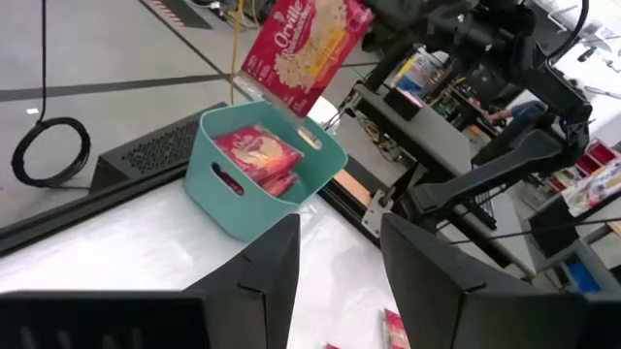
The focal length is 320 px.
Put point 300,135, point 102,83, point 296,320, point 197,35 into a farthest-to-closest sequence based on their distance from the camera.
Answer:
point 197,35
point 102,83
point 300,135
point 296,320

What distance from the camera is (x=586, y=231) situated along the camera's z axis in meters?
2.966

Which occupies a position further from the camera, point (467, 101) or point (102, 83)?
point (467, 101)

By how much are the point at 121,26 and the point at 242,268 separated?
288.5cm

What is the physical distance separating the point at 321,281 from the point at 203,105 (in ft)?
6.522

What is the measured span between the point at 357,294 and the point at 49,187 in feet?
4.205

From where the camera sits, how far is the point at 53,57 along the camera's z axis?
5.572 feet

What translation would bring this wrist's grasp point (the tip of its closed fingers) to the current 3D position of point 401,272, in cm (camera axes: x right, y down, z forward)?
(1.4, 0.7, -2.3)

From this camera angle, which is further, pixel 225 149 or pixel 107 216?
pixel 225 149

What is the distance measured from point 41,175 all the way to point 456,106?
330.2 cm

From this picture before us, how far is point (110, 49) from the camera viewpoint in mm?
2036

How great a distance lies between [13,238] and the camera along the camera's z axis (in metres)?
0.301

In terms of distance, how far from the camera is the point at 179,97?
2.108 meters

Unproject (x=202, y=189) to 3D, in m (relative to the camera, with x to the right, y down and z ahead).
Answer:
(-0.157, 0.017, 0.444)

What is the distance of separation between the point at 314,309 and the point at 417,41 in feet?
1.273

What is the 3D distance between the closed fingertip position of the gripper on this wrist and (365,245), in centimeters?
55.4

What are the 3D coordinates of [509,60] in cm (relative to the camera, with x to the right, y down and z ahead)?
(25.6, -15.2, 40.4)

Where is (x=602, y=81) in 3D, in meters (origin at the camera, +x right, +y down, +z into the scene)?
(3.601, -1.193, 3.874)

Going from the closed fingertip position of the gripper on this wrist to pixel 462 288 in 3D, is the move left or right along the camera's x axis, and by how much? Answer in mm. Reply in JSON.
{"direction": "right", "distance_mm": 18}

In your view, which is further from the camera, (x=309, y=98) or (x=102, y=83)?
(x=102, y=83)

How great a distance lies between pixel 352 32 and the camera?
35.1cm

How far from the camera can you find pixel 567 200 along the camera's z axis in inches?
154.85

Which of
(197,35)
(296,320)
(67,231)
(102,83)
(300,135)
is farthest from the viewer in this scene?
(197,35)

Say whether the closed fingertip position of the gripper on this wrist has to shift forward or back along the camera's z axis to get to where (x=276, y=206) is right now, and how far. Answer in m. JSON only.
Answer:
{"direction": "forward", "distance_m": 0.293}

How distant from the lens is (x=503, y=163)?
58.7cm

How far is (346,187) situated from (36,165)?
123.1 cm

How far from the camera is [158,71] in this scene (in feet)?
7.166
